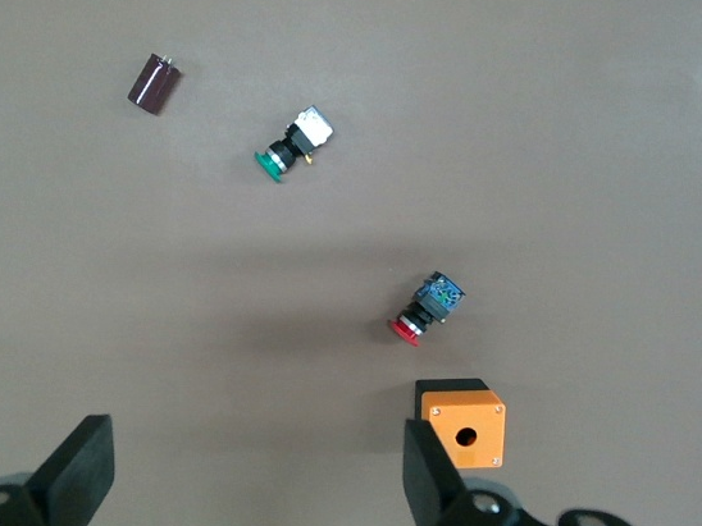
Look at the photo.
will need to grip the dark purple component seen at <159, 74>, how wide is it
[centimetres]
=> around 3.2 cm
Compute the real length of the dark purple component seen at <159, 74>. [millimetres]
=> around 55 mm
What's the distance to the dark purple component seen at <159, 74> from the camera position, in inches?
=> around 18.9 in
